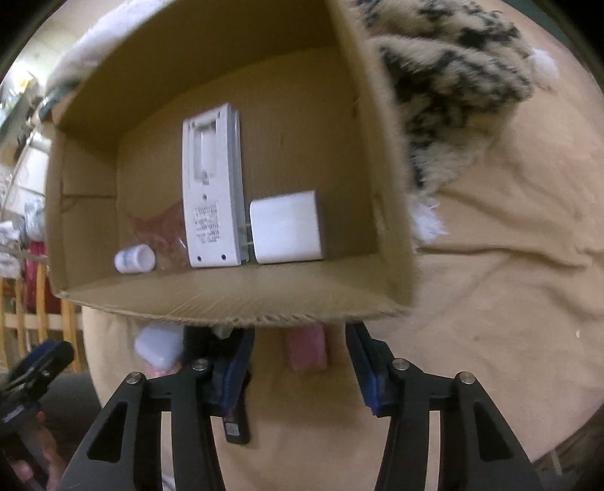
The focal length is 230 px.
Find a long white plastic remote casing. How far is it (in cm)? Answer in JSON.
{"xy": [211, 189], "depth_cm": 14.9}
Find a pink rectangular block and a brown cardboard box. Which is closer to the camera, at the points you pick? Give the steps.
Pink rectangular block: pixel (308, 349), depth ≈ 14.0 cm
Brown cardboard box: pixel (234, 302), depth ≈ 8.4 cm
Depths: 8.4 < 14.0
Answer: brown cardboard box
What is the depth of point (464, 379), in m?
0.06
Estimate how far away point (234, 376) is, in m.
0.08
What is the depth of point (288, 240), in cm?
13.5
